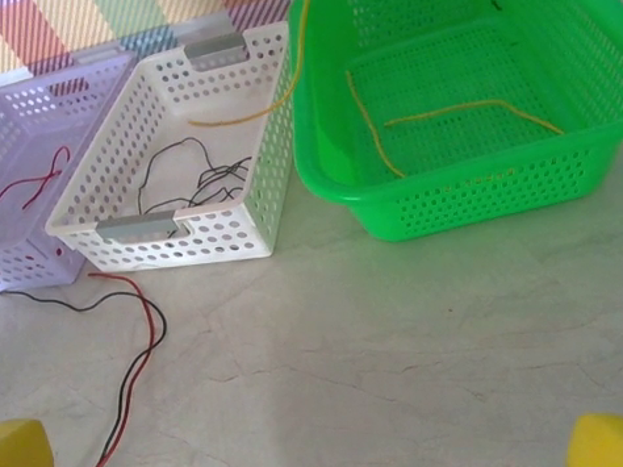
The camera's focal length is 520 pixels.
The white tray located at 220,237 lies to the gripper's left.
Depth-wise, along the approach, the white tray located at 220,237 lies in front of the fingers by 13.5 in.
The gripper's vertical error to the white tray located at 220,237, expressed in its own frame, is 4.7 in down.
